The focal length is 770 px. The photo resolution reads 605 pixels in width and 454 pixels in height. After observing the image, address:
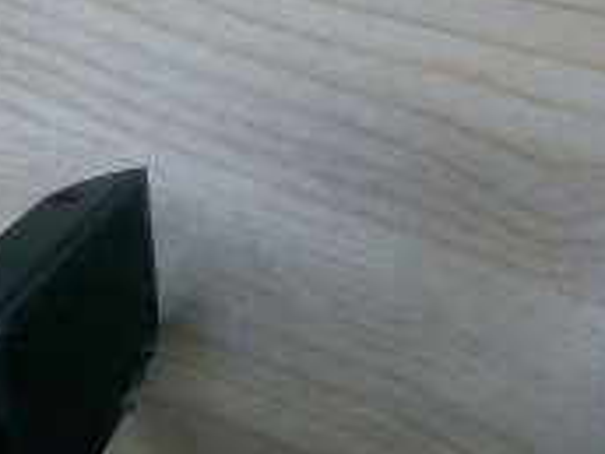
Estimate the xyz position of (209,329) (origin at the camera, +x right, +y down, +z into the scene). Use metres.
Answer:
(-0.012, 0.014, 0.106)

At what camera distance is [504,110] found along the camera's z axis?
0.115 metres

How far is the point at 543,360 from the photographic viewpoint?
3.90 inches

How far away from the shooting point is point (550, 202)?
108 mm

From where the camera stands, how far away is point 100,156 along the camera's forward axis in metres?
0.119

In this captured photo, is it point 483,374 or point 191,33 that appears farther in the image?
point 191,33

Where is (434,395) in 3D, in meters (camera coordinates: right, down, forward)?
(0.017, 0.022, 0.099)

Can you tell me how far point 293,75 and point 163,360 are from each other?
1.88 inches

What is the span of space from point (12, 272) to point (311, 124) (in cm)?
5.9

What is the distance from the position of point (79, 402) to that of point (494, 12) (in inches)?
3.46

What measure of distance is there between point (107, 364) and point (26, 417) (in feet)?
0.050

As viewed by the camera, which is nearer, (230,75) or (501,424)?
(501,424)

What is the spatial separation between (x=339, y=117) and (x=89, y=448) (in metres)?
0.061

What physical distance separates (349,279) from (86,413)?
42 millimetres

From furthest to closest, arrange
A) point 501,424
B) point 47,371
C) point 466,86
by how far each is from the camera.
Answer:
point 466,86 → point 501,424 → point 47,371

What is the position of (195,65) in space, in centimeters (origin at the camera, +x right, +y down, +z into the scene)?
(-1.7, -2.6, 12.4)

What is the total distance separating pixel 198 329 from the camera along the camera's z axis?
0.106 m

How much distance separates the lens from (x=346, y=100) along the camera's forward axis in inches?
4.66

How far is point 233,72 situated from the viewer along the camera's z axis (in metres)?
0.123

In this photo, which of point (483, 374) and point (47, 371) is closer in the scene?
point (47, 371)

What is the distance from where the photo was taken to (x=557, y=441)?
95 mm

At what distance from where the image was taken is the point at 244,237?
0.111 metres

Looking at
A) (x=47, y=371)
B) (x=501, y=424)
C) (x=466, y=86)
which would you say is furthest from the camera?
(x=466, y=86)
